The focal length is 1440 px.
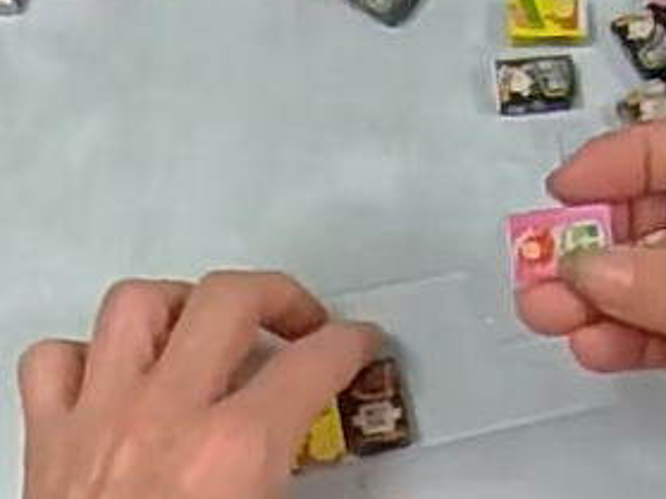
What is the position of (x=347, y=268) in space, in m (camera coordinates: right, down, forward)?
(0.005, 0.006, 0.445)

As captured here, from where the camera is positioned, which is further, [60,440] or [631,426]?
[631,426]

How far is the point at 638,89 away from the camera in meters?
0.455

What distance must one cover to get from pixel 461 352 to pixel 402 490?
45 mm

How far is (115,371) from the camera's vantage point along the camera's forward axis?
0.384 m

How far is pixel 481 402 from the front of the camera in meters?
0.427

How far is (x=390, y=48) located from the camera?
474 mm

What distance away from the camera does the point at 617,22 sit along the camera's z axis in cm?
46.5

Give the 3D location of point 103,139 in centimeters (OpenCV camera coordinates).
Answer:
(-7.3, -3.5, 47.2)

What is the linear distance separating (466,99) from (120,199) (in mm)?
114

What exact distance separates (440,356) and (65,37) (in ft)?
0.543

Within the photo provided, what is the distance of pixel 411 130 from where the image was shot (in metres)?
0.463

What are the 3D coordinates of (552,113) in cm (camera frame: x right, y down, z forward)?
(7.1, -4.4, 45.8)

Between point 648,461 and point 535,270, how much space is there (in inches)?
3.93

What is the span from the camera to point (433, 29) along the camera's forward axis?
475 mm

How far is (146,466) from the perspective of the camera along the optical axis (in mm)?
357

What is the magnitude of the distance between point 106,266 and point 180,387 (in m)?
0.092

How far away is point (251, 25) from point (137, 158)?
0.193ft

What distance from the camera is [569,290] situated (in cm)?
34.8
